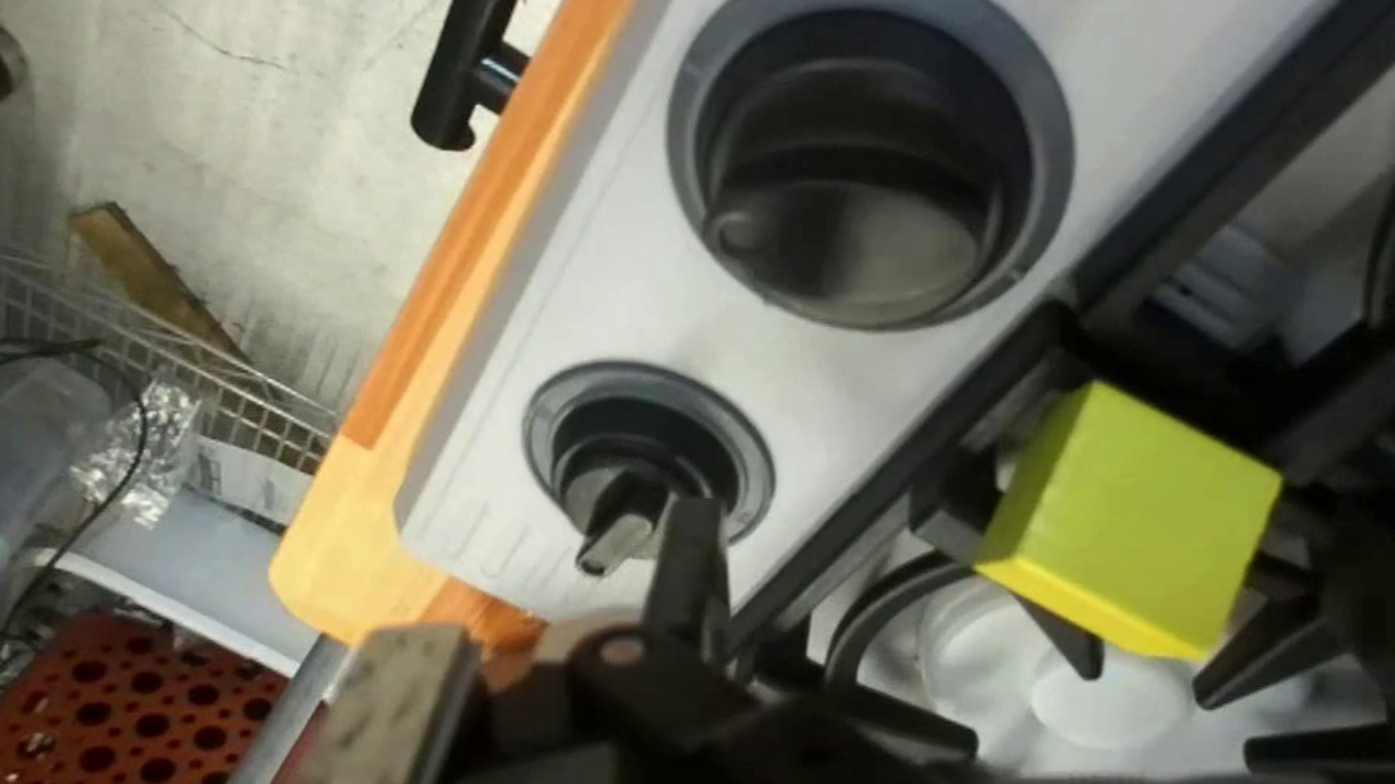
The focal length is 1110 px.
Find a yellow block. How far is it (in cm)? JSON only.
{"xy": [1131, 517], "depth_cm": 15.1}
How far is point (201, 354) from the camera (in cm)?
95.0
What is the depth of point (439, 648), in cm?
11.2
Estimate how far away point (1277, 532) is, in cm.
17.8
